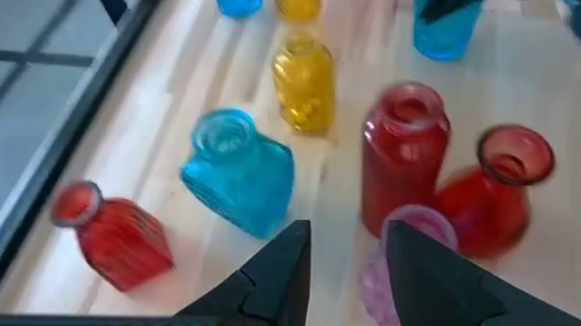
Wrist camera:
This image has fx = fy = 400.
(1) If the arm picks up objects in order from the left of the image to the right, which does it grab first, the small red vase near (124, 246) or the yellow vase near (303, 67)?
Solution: the small red vase
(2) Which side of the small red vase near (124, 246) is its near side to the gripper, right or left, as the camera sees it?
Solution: right
